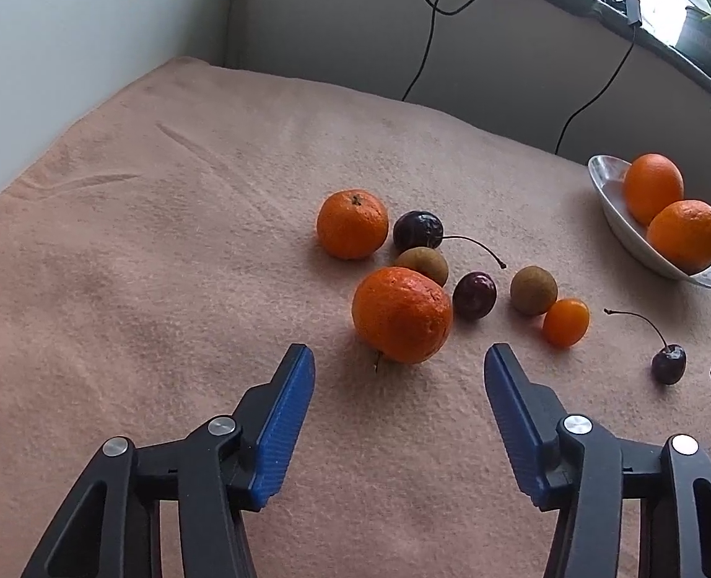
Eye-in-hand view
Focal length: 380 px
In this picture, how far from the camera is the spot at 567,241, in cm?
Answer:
25.1 centimeters
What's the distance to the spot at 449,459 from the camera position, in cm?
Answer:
13.6 centimeters
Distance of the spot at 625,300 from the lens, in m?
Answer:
0.223 meters
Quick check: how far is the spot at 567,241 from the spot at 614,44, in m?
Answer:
0.371 meters
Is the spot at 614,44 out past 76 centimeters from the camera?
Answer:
No
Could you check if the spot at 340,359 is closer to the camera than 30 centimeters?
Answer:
Yes
